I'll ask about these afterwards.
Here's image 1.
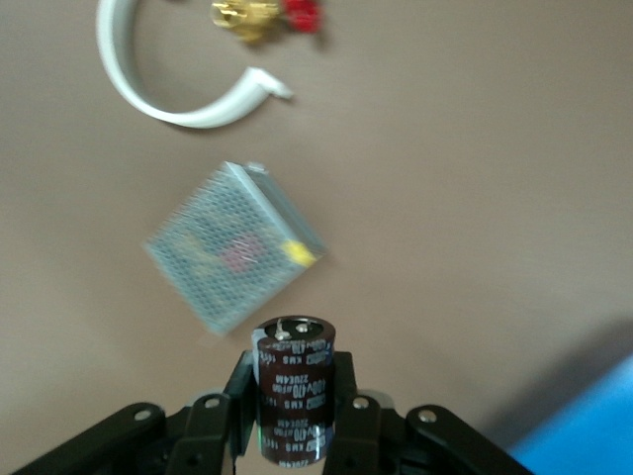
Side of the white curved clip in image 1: left.
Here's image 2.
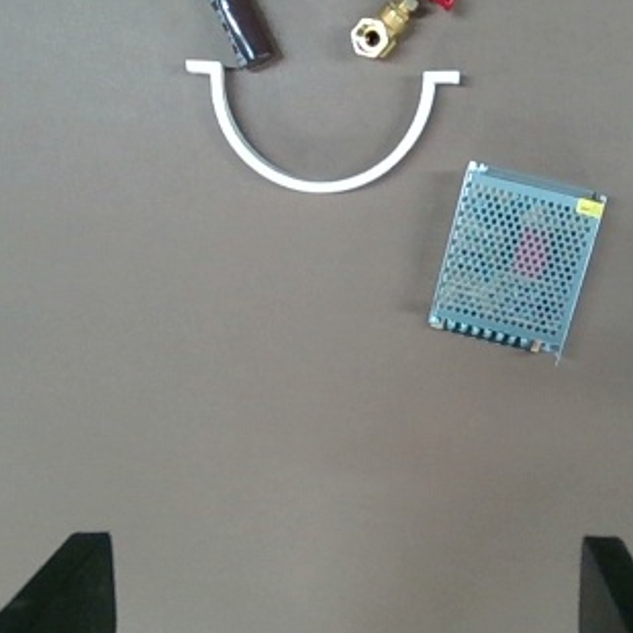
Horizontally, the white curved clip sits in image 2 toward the right.
